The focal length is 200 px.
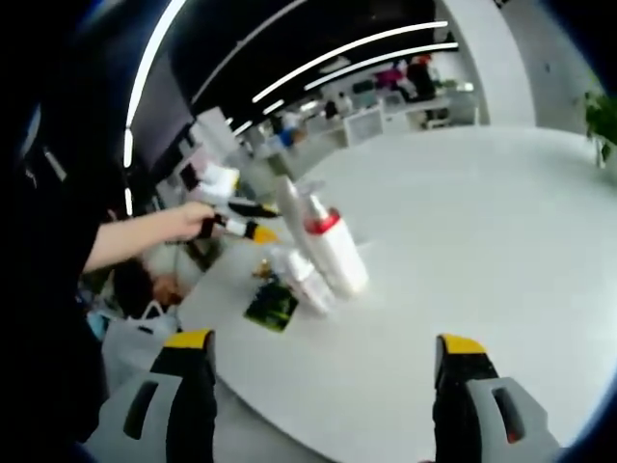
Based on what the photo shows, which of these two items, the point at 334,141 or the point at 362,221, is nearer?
the point at 362,221

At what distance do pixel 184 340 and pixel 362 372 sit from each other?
0.188m

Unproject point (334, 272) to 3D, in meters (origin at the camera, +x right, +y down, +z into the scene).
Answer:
(0.017, 0.039, 0.262)

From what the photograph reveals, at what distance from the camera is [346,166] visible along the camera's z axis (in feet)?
2.609

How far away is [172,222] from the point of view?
0.297m

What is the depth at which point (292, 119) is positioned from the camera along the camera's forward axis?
136.74 inches

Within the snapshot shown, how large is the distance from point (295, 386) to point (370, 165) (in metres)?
0.700

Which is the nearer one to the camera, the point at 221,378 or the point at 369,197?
the point at 221,378

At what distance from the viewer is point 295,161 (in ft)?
9.384

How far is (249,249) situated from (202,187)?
290mm

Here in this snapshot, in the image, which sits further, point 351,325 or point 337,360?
point 351,325

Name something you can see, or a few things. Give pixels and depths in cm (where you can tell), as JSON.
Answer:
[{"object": "pump bottle", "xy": [333, 253], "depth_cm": 23.9}, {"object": "bag", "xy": [135, 338]}]

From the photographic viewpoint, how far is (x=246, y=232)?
31.6cm

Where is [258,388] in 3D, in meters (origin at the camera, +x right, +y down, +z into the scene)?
(-0.084, 0.199, 0.218)

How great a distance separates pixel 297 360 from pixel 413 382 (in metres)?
0.149

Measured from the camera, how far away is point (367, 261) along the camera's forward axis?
328 mm

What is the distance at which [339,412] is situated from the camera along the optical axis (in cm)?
16.1

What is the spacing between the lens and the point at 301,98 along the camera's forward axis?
4.047m
